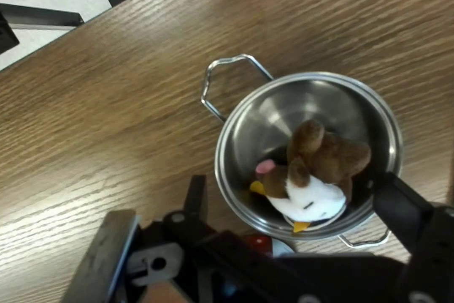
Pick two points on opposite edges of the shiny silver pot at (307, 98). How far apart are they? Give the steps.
Physical span ~ 9.3 cm
Edges: (281, 238), (311, 72)
Span in the image = sqrt((311 - 281)**2 + (238 - 72)**2) = 169 px
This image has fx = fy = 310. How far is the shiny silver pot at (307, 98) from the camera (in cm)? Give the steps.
Distance from the camera = focal length * physical span / span in the image = 310 * 9.3 / 169 = 17.1 cm
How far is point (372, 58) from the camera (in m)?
0.173
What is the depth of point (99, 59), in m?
0.186
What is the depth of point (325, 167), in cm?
14.9
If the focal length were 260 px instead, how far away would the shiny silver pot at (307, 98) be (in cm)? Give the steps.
Distance from the camera = focal length * physical span / span in the image = 260 * 9.3 / 169 = 14.3 cm
